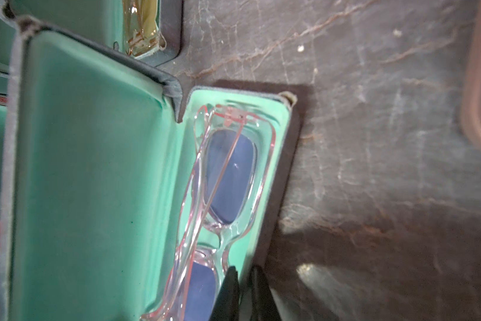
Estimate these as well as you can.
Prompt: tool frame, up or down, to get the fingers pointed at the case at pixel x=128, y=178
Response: up

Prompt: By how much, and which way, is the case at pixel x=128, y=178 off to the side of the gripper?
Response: left: 6.5 cm

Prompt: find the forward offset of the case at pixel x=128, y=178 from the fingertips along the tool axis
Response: 3.3 cm

